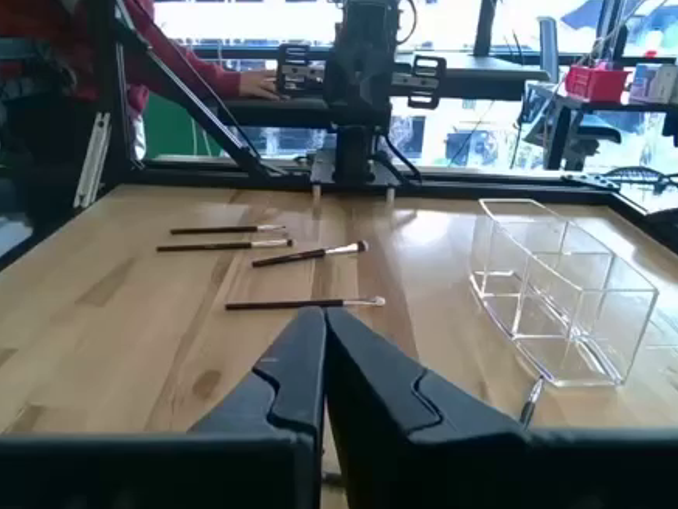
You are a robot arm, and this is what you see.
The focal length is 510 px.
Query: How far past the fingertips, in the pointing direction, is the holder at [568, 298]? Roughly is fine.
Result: The holder at [568, 298]: 0.32 meters.
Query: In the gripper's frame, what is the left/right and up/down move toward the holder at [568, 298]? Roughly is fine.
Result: The gripper should go 0.25 meters to the right and 0.16 meters down.
